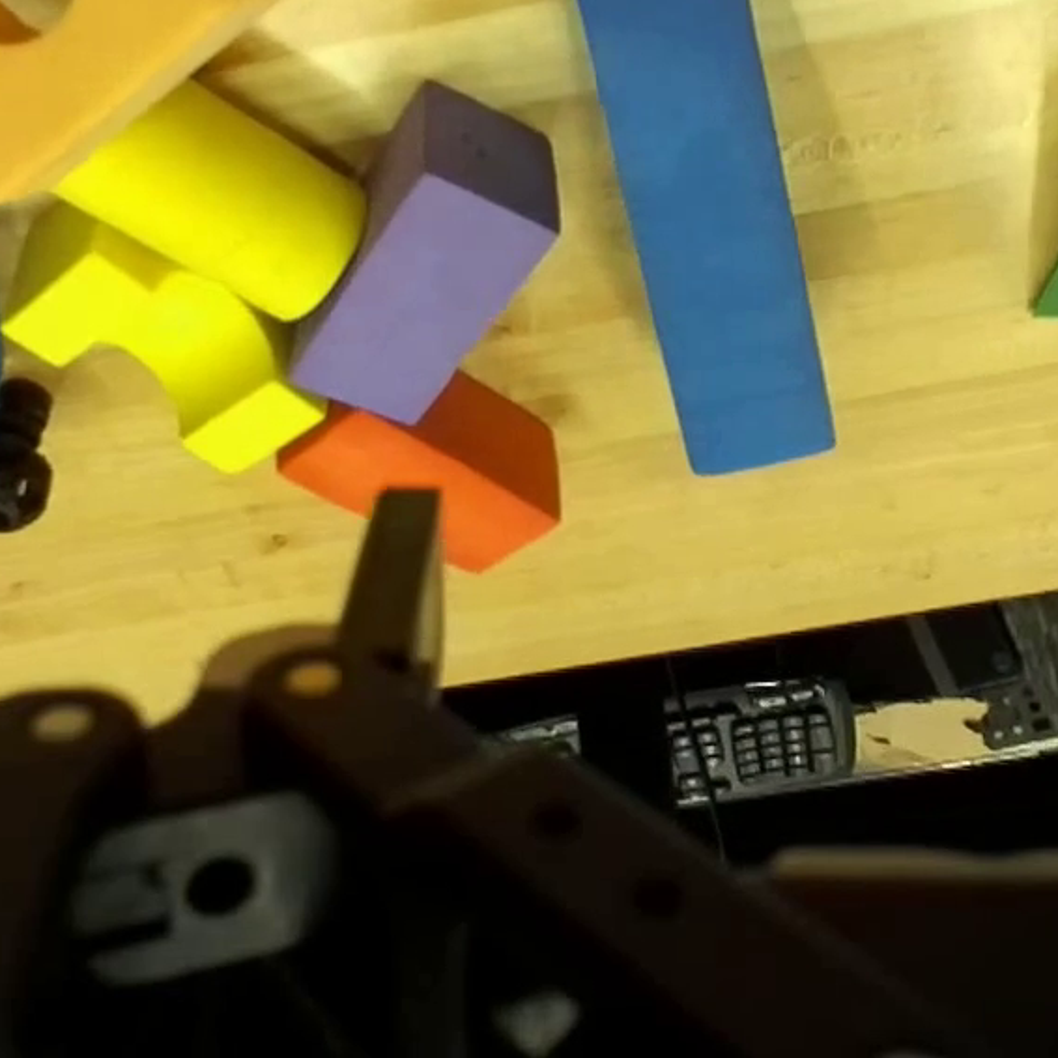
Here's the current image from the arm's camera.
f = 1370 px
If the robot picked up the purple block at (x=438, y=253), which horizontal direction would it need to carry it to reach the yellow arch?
left

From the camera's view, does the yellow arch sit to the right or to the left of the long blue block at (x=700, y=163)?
left

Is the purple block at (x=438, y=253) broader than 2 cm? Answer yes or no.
yes

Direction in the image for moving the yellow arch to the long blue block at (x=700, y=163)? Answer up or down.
up

